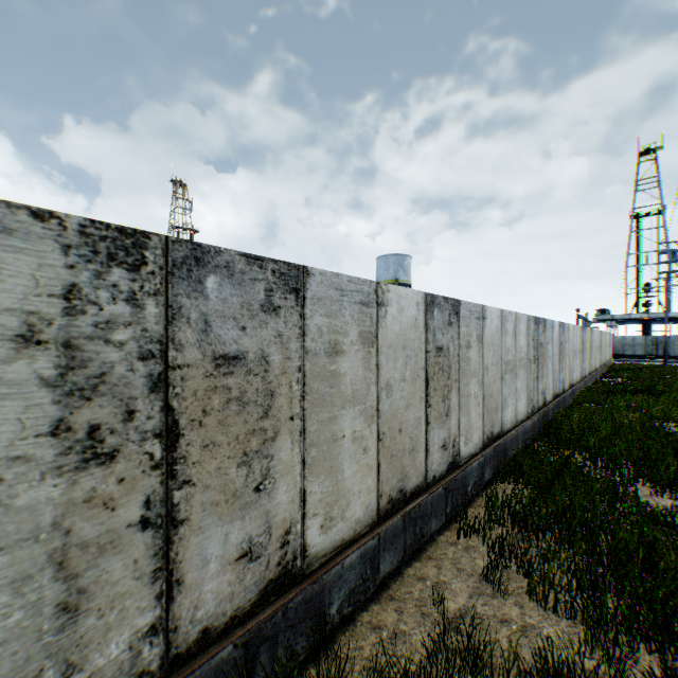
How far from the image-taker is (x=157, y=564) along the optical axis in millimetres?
2229

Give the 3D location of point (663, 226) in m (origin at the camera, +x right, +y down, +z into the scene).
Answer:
(53.61, -18.63, 55.97)

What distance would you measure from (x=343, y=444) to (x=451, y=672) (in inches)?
84.3

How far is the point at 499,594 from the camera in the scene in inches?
162

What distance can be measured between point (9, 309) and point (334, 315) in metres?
2.43

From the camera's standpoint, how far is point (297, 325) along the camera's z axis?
314 centimetres

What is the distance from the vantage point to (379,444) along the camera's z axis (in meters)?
4.14

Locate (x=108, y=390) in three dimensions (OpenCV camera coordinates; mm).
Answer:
(-1375, 307, 2023)

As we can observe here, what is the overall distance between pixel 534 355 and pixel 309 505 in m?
9.38

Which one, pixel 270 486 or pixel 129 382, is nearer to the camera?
pixel 129 382

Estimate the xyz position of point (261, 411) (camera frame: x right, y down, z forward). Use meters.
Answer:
(-0.65, 0.61, 2.84)

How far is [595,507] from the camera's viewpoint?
586 centimetres

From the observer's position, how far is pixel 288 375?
3.06 meters

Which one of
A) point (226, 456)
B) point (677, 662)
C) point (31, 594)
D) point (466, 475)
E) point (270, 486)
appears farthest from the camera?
point (466, 475)

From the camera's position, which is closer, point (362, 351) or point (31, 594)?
point (31, 594)

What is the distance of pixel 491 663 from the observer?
9.94ft

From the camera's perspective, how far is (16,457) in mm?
1725

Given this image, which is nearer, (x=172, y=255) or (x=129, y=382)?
(x=129, y=382)

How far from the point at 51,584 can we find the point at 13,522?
42cm

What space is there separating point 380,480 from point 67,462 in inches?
127

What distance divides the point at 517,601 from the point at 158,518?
4.23 m

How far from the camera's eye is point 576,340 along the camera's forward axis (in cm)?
1712

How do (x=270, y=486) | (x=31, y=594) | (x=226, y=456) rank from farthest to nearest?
(x=270, y=486)
(x=226, y=456)
(x=31, y=594)
